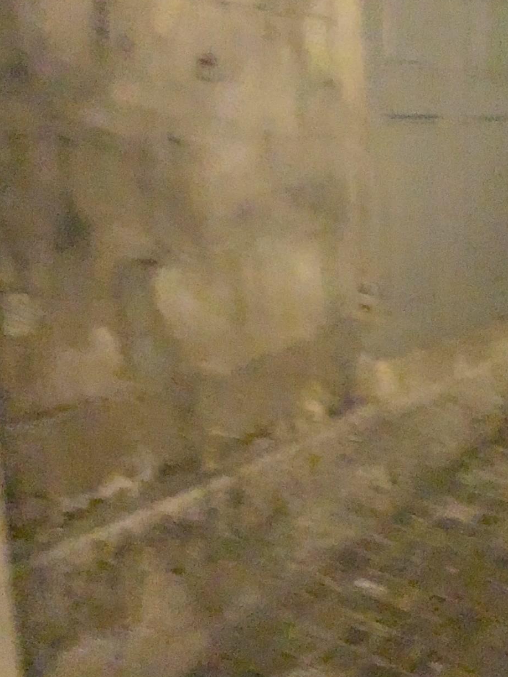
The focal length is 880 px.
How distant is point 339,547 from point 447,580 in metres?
0.37

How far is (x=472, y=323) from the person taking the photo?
3521 millimetres

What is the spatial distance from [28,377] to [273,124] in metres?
1.03

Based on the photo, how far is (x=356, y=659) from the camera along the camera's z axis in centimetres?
226

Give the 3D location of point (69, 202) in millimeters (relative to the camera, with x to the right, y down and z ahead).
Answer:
(-406, -299, 1956)

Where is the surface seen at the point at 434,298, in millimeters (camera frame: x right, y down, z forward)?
(674, -149, 3269)

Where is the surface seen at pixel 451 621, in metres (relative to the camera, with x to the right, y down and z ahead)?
(0.54, 0.77, 2.38)

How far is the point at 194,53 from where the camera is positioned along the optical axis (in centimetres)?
220

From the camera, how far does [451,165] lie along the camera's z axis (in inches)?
129

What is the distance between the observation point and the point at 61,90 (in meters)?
1.91

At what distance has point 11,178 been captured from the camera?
6.01ft

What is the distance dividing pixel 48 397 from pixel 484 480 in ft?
5.76

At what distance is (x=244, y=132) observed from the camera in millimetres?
2372

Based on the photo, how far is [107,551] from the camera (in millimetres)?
2117

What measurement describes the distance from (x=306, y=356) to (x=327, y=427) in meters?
0.26

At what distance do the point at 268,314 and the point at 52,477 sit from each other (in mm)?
827

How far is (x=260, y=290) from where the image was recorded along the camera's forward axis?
8.17ft
